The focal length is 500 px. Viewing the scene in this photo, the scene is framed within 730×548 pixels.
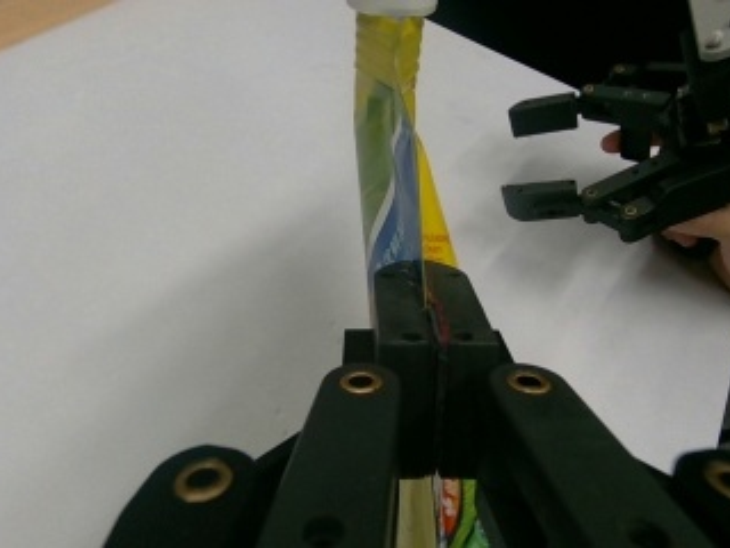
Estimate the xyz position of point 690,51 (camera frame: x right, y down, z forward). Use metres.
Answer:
(0.141, -0.097, 0.213)

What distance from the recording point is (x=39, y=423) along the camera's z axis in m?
0.210

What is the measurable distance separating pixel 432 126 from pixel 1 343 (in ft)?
0.937

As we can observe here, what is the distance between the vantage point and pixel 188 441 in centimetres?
21.5

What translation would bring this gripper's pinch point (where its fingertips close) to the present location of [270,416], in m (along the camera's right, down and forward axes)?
(-0.053, 0.057, 0.112)

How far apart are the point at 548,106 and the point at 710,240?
13.1 centimetres

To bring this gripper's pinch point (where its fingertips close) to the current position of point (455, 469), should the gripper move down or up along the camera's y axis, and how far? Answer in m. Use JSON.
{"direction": "down", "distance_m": 0.025}

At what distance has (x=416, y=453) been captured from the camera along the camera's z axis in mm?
83

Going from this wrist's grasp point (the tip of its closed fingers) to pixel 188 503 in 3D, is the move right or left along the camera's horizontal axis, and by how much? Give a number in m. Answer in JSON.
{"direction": "left", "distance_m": 0.029}

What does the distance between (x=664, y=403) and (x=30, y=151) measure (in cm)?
38.3

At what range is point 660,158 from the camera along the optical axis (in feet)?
0.804

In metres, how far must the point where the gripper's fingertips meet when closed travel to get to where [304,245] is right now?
0.175

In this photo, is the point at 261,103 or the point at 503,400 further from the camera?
the point at 261,103

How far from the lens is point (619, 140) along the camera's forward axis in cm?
29.0

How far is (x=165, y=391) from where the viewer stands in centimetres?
22.5

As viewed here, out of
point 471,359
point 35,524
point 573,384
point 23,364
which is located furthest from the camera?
point 573,384

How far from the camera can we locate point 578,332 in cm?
27.4

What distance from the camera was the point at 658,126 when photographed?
26.0 centimetres

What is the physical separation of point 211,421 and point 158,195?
139 mm

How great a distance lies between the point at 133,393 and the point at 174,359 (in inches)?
0.89

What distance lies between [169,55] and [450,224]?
0.238 metres

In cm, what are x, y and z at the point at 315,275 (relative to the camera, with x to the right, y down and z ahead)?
(-2.7, 0.1, 27.1)

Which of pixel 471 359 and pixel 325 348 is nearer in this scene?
pixel 471 359

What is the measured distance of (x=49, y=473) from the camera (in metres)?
0.200

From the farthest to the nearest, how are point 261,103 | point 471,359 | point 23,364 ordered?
point 261,103 → point 23,364 → point 471,359

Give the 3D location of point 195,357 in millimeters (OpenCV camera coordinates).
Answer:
(-81, 40, 236)

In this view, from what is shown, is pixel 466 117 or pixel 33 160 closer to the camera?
pixel 33 160
